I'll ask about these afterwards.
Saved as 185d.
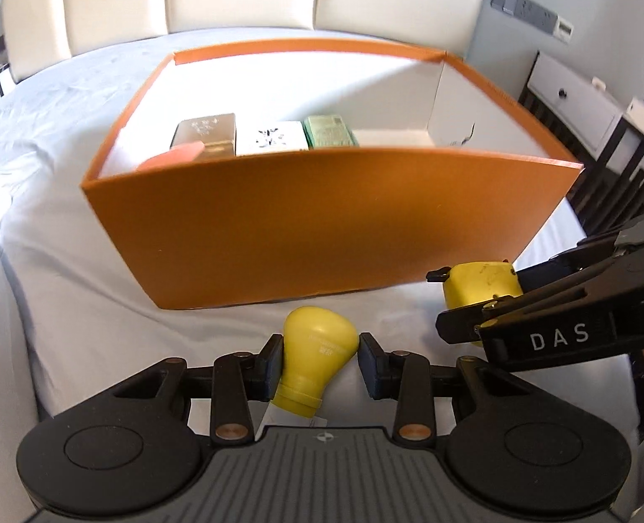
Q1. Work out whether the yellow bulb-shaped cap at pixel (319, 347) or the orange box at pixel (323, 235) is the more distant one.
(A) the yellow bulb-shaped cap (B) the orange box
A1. B

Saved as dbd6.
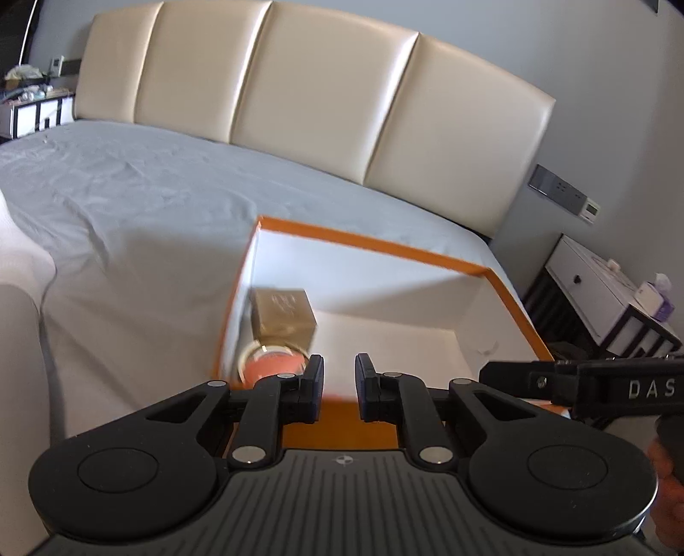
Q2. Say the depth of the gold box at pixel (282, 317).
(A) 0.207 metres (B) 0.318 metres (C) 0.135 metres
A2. B

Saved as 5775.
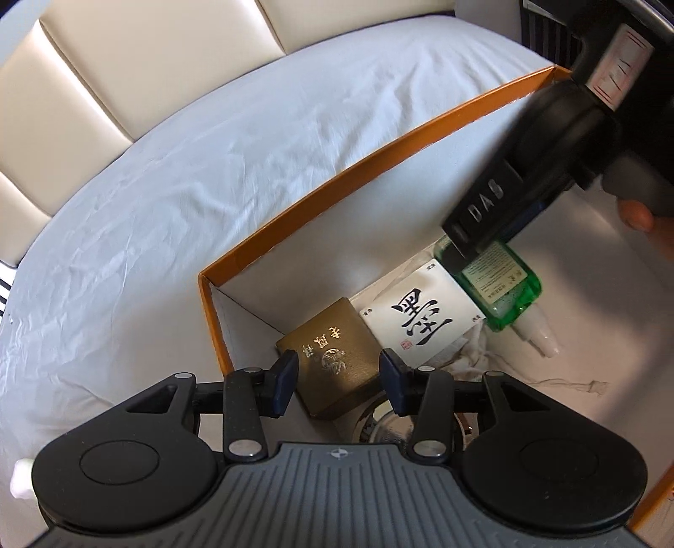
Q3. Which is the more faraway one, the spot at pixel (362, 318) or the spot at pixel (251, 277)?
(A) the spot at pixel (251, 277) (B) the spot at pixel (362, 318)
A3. B

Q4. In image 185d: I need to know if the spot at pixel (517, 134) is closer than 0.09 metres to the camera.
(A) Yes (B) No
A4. B

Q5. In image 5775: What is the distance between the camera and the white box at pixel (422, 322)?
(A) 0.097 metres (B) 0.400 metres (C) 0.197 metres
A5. C

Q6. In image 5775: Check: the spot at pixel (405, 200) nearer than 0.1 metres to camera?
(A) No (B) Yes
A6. A

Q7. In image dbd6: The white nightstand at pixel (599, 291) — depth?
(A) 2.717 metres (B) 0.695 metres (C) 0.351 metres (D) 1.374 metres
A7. B

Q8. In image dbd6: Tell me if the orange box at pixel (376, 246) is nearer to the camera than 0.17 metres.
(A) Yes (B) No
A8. B

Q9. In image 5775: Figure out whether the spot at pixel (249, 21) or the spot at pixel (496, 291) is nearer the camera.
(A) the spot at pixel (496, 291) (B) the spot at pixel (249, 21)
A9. A

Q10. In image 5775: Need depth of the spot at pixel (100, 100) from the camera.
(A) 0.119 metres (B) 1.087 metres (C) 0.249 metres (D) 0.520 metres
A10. D

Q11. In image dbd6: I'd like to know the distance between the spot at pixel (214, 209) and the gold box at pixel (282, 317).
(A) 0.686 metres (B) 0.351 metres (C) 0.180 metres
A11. B

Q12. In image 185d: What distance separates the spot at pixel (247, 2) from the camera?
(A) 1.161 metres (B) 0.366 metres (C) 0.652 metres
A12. C

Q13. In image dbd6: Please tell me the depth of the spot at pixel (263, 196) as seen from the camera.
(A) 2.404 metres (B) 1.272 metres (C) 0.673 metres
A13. C

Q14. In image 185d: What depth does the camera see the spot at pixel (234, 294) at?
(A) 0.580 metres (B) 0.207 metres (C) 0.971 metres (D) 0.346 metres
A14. B

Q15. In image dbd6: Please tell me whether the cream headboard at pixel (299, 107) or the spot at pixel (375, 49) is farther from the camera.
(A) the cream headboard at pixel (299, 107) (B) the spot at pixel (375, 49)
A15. A

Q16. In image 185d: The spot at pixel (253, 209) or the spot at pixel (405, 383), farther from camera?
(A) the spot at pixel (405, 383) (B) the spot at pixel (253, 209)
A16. B

